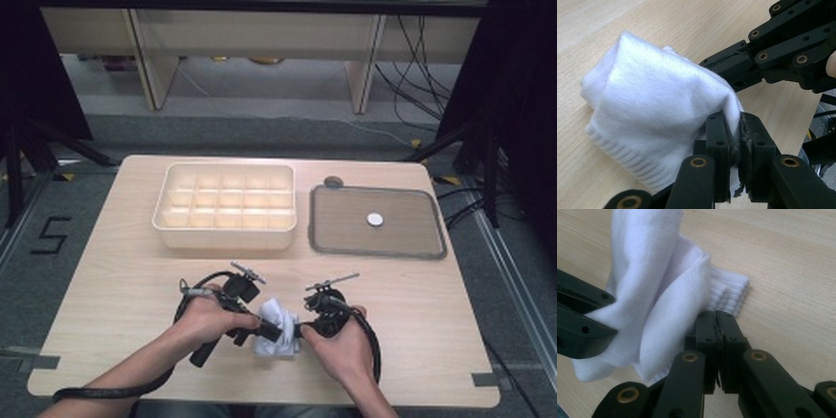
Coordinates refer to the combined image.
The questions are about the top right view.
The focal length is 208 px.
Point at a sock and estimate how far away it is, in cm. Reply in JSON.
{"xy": [655, 110], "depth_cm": 8.0}
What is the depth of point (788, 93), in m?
0.22
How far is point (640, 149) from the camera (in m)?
0.09
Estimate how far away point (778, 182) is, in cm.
6.4
